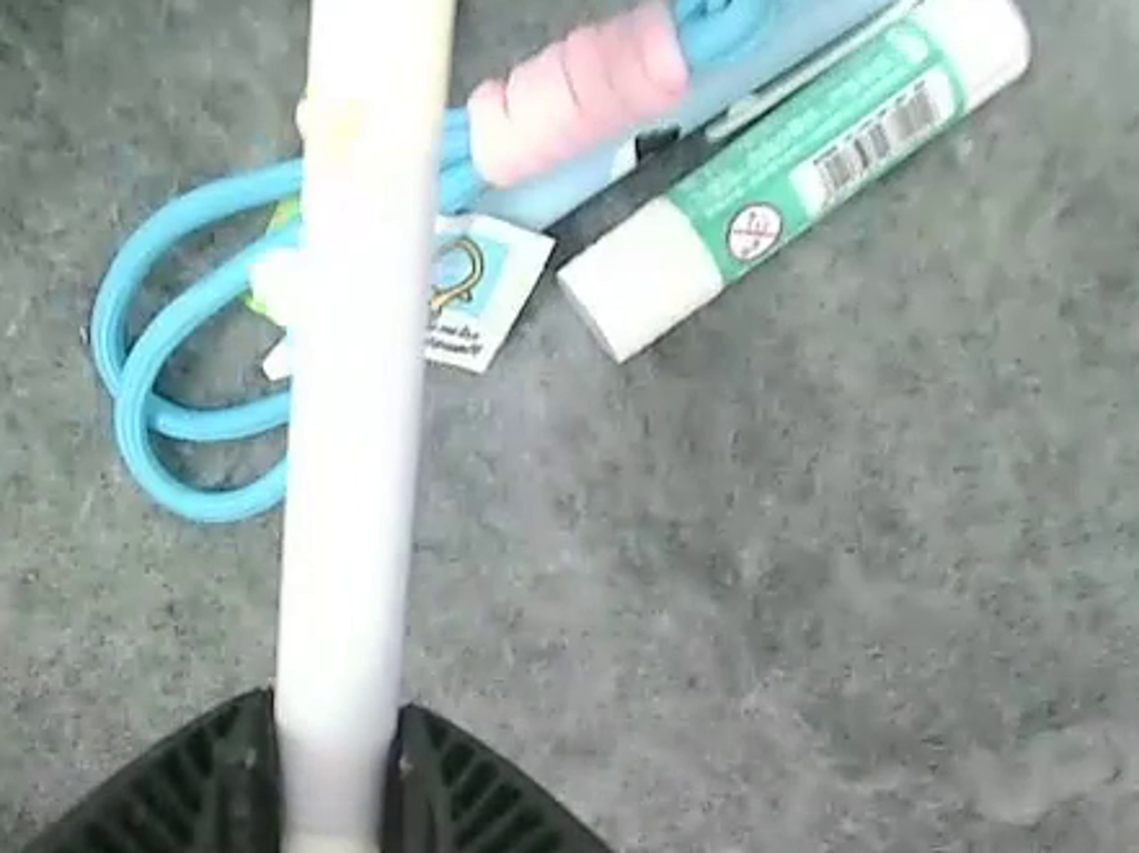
Operator: The pink sleeve seen at (x=574, y=86) stays where it is. Does the green label seen at (x=791, y=179) need to be moved left or right to reach it?
Robot: left
Operator: To head to the pink sleeve seen at (x=574, y=86), should the slim cream-white stick seen at (x=368, y=324) move down or up in the image?
Robot: up
Operator: Which way must the pink sleeve seen at (x=574, y=86) move to reach the slim cream-white stick seen at (x=368, y=324), left or right?
Robot: left
Operator: The green label seen at (x=791, y=179) stays put; if you carried the small card tag seen at (x=461, y=293) there, would you move it right or left across the image?
Robot: right
Operator: To drag the small card tag seen at (x=461, y=293) across to the pink sleeve seen at (x=574, y=86), does it go up or down in the image?
Robot: up
Operator: Which direction on screen, down or up, brings the slim cream-white stick seen at (x=368, y=324) to the green label seen at (x=791, y=179)?
Robot: up
